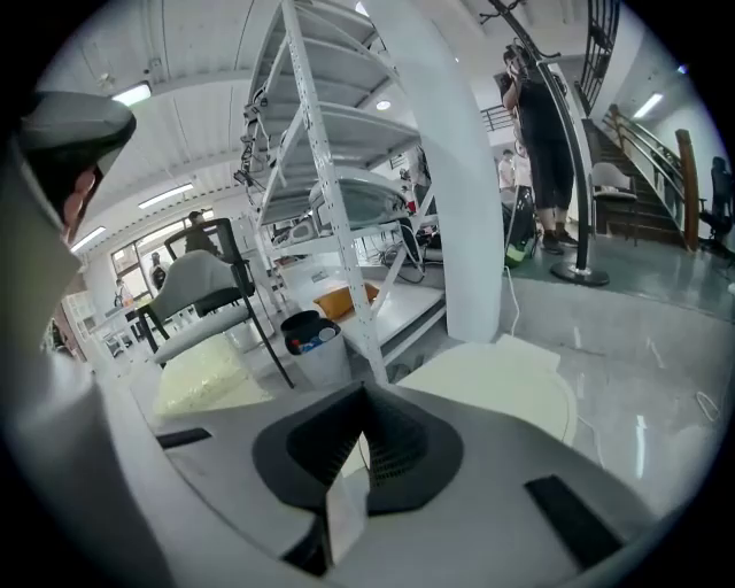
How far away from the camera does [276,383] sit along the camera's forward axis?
29.20 inches

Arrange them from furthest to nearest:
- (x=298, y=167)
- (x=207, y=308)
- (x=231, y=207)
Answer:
(x=231, y=207) > (x=207, y=308) > (x=298, y=167)

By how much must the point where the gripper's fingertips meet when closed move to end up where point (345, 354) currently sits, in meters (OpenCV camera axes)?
(-0.082, 0.188, 0.540)

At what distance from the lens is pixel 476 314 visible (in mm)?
635

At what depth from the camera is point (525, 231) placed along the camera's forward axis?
56.0 cm

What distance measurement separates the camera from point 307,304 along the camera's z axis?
124.7cm

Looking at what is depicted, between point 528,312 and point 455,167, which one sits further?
point 528,312

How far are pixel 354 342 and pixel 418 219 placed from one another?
1.714 feet

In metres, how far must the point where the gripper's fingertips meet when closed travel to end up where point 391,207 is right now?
0.59

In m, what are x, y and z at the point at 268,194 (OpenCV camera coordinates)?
(-0.571, -0.558, 0.837)

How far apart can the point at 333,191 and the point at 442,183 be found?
0.41m

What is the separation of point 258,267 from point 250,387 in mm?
1563

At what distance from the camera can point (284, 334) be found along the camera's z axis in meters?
0.69

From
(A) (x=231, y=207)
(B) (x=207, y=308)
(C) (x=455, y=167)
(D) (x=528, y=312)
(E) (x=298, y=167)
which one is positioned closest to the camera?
(C) (x=455, y=167)

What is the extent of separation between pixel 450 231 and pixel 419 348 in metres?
0.51

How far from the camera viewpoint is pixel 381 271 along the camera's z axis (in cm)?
121.6

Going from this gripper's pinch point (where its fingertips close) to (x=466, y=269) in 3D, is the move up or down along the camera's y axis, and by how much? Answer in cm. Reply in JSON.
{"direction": "up", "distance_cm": 13.9}

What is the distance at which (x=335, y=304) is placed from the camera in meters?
0.82

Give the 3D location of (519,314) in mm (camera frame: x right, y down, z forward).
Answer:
(637, 93, 590)

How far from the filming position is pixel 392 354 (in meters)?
0.63

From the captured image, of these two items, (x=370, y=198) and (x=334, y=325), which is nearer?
(x=370, y=198)

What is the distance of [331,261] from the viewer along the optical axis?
1390 millimetres

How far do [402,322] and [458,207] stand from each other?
0.49 metres

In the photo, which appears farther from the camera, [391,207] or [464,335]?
[464,335]

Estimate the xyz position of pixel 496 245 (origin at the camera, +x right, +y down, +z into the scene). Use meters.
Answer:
(0.481, -0.176, 0.551)

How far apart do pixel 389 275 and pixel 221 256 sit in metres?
1.11

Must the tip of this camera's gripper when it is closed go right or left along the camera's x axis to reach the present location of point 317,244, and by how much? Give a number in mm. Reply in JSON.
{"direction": "left", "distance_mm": 160}
